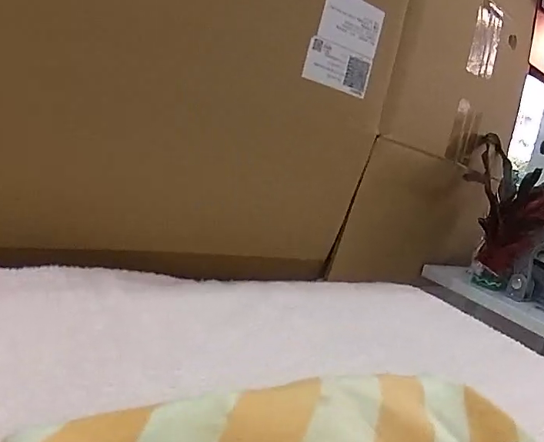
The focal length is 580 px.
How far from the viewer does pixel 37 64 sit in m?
0.356

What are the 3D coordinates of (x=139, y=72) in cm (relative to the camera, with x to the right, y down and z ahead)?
(-9.3, -11.0, 40.2)

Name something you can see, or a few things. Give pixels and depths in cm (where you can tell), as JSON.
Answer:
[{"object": "red-leaved plant", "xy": [518, 217], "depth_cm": 64.9}, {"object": "orange-and-cream striped garment", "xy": [291, 433]}]

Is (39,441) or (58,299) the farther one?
(58,299)

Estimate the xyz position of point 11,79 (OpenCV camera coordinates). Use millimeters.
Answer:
(-169, -102, 349)

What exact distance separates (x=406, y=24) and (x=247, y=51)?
188 mm

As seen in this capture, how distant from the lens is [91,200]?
0.413m

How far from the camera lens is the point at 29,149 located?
14.68 inches

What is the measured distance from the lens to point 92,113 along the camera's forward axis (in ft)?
1.282

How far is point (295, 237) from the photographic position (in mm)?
546

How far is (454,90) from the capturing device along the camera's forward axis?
62.7cm

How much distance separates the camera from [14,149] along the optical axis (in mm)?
366

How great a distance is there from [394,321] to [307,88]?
21.1cm

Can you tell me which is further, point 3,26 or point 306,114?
point 306,114

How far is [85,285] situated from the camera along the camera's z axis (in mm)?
376

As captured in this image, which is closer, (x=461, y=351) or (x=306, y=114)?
(x=461, y=351)

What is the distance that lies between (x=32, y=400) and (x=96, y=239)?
0.661 ft

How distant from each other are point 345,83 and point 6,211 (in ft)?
1.017
